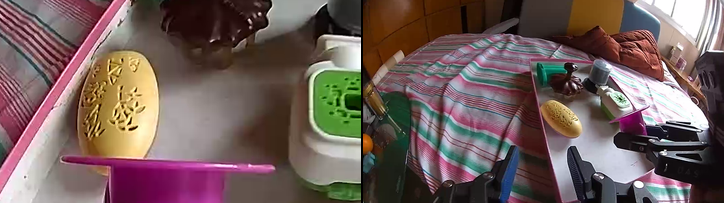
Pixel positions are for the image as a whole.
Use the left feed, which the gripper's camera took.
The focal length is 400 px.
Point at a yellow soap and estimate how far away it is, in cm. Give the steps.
Position in the image: (117, 103)
Endpoints: (78, 104), (159, 104)
Apparent size = 159 - 78 = 81 px
Real size: about 4.2 cm
Depth = focal length * real size / apparent size = 400 * 4.2 / 81 = 20.7 cm
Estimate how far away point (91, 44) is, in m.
0.229
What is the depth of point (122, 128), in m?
0.184
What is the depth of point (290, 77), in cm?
21.4
